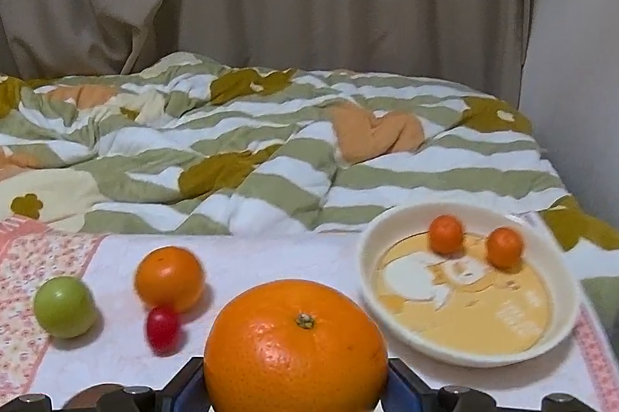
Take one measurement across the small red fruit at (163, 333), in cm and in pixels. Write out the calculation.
True size ≈ 3.7 cm
Opposite edges: (163, 307), (163, 355)
Size in the image = 355 - 307 = 48 px
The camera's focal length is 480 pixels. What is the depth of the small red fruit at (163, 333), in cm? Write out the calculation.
Depth = focal length × true size / size in the image = 480 × 3.7 / 48 = 37.0 cm
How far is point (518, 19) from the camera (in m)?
1.197
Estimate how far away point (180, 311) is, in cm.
37.8
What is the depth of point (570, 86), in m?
1.029
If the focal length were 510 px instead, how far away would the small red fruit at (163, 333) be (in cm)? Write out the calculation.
Depth = focal length × true size / size in the image = 510 × 3.7 / 48 = 39.3 cm
